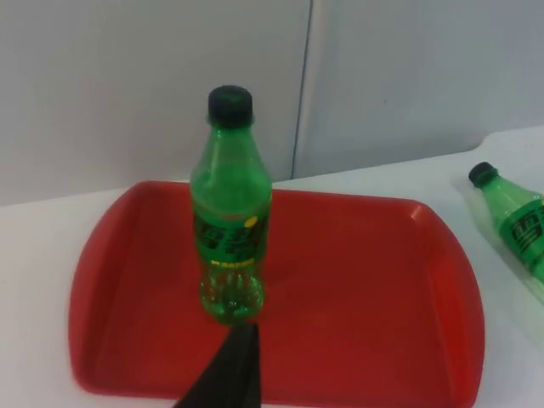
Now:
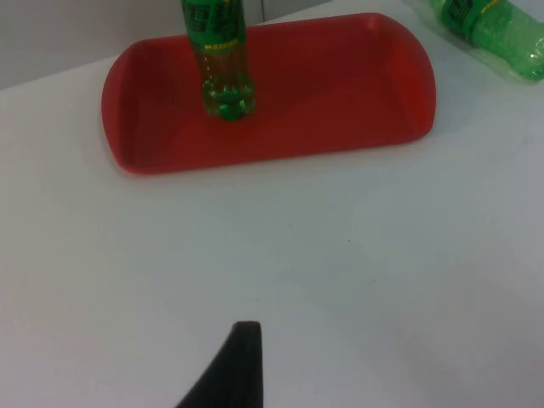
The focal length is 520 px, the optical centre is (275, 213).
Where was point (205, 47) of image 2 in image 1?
[211, 261]
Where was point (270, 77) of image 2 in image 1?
[286, 265]
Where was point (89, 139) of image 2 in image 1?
[51, 315]
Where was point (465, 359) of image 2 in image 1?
out of view
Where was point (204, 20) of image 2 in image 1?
[216, 240]
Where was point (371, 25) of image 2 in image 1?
[415, 218]
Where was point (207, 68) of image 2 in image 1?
[211, 277]
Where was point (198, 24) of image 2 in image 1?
[208, 240]
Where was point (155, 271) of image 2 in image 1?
out of view
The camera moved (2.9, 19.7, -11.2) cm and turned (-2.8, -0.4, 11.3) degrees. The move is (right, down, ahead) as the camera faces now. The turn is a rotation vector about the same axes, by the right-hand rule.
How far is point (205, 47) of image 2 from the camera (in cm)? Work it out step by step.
In image 1: (211, 261)
Lens distortion: small
Corrected for the turn = (211, 261) rotated by (2.8, 0.4, -11.3) degrees = (223, 247)
Parallax in y = 247 - 47 = 200 px
Pixels from centre = 247 - 213 = 34 px
Depth = (focal length · move down - pixels from centre · move ahead) / parallax = (520 · 19.7 - 34 · (-11.2)) / 200 = (10244 - (-380.8)) / 200 = 10624.8 / 200 = 53.1 cm
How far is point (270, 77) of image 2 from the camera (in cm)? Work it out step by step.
In image 1: (286, 265)
Lens distortion: small
Corrected for the turn = (286, 265) rotated by (2.8, 0.4, -11.3) degrees = (297, 236)
Parallax in y = 236 - 77 = 159 px
Pixels from centre = 236 - 213 = 23 px
Depth = (focal length · move down - pixels from centre · move ahead) / parallax = (520 · 19.7 - 23 · (-11.2)) / 159 = (10244 - (-257.6)) / 159 = 10501.6 / 159 = 66.0 cm
